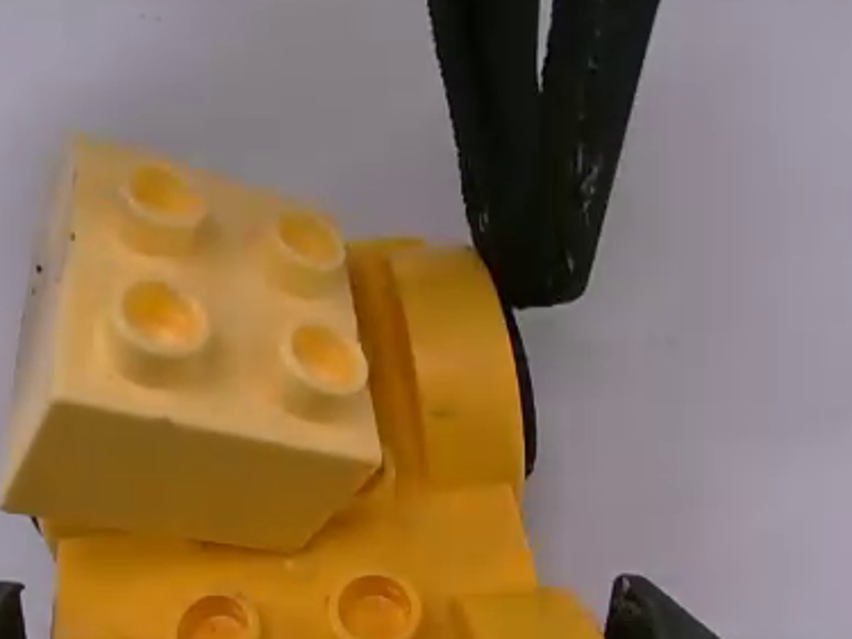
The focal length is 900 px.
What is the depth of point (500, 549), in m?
0.093
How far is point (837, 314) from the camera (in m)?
0.136
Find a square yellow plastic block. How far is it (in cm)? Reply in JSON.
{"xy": [191, 403], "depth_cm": 8.1}
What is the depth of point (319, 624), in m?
0.087
